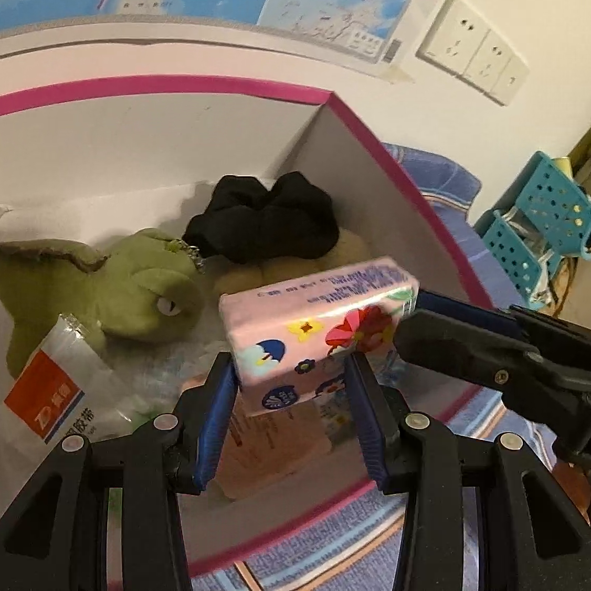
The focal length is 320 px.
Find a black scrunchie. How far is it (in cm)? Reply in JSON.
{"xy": [249, 222], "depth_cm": 19.5}
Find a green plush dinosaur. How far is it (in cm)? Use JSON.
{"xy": [140, 291], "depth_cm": 14.3}
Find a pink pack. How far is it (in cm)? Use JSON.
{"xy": [289, 331], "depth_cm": 10.3}
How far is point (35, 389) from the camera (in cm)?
10.9
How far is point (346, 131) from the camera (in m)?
0.234
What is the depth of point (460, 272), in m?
0.180
